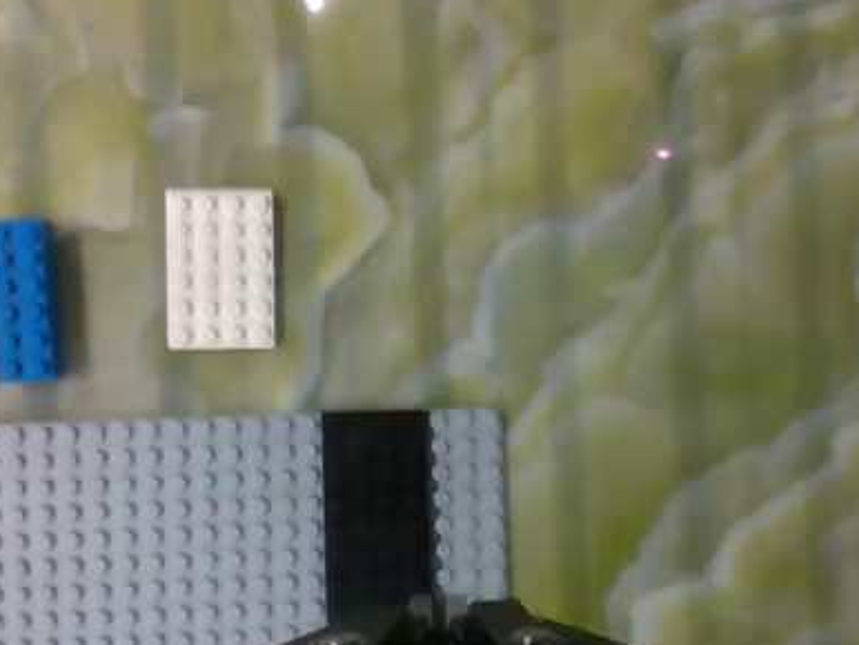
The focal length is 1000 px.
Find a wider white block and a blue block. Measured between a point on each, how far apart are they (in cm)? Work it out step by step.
Wider white block: pixel (219, 216), depth ≈ 29.9 cm
Blue block: pixel (21, 247), depth ≈ 29.5 cm
Offset in the image plane ≈ 5.7 cm
Depth offset = 29.9 - 29.5 = 0.4 cm
Total distance = √(offset in the image plane² + depth offset²) = √(5.7² + 0.4²) = 5.7 cm
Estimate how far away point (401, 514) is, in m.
0.292
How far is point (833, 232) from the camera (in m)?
0.292
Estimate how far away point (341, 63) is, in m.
0.299
